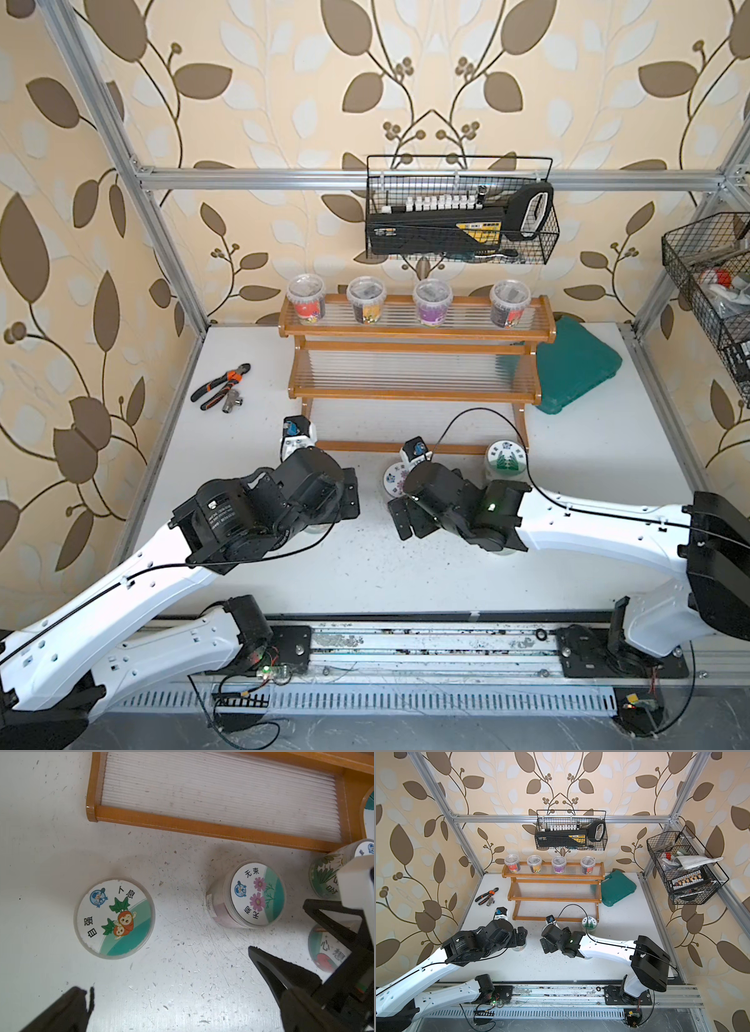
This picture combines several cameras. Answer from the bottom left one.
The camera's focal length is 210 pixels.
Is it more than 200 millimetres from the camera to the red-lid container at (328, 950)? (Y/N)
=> Y
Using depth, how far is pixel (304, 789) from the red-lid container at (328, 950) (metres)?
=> 0.301 metres
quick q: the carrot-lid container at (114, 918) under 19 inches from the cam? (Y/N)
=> Y
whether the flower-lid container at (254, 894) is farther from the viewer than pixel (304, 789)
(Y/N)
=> N
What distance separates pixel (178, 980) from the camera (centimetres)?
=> 30.7 centimetres
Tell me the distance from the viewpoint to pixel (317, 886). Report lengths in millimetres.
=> 372 millimetres
